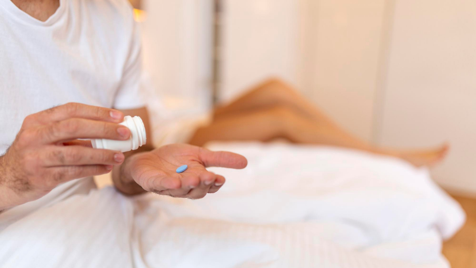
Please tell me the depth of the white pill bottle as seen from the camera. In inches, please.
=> It's roughly 28.0 in from the lens.
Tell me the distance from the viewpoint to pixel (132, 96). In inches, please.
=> I'd say 40.8 in.
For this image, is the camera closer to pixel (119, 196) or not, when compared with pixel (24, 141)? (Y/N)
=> N.
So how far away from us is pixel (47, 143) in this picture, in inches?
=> 26.8 in from the camera.
